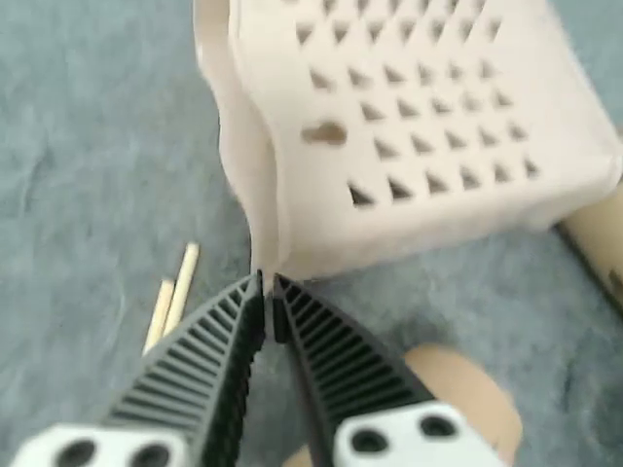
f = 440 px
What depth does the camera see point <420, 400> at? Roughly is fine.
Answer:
8 cm.
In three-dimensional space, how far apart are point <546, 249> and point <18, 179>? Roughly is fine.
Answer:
28 cm.
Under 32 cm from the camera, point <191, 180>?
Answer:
Yes.
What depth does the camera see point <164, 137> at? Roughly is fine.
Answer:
23 cm.
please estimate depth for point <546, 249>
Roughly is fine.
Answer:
26 cm.
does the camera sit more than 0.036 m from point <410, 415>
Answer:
Yes.
